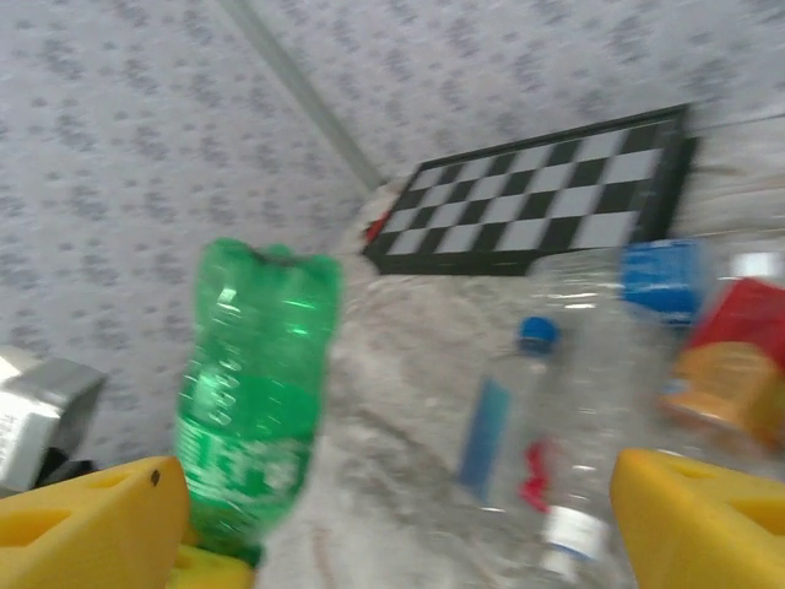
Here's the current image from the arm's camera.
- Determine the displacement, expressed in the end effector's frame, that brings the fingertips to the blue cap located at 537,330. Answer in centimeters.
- Go 11.3 cm right, 11.4 cm down and 25.9 cm forward.
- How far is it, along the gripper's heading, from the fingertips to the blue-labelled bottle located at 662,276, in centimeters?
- 22.4 cm or so.
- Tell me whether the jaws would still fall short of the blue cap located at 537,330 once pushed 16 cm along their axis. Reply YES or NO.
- YES
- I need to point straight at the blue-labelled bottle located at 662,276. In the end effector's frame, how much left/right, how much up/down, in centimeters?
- Move 18.0 cm right and 5.3 cm down.
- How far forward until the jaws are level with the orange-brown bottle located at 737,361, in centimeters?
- Roughly 14.8 cm ahead of the tips.
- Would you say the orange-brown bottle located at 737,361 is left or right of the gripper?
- Right, that's it.
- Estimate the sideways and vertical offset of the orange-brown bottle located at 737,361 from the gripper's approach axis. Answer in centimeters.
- Shift 18.7 cm right and 7.1 cm down.
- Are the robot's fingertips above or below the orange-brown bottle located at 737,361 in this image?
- In the image, the robot's fingertips are below the orange-brown bottle located at 737,361.
